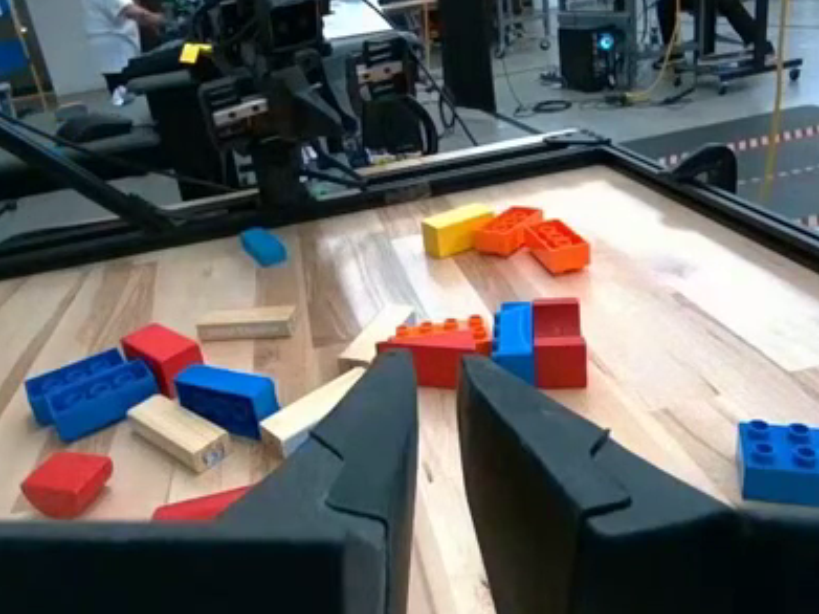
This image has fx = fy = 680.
How far to the side of the end effector does the red block at (61, 487) lie?
Options: left: 7 inches | right: 7 inches
left: 7 inches
Does the blue block at (807, 466) lie left or right of the jaws?
Options: right | left
right
Along the gripper's forward direction, how far do the fingertips have left to the blue block at (807, 466)?
Options: 4 inches | 6 inches
6 inches
Camera distance of the red block at (61, 487)?
Options: 54 inches | 28 inches | 14 inches | 108 inches
14 inches
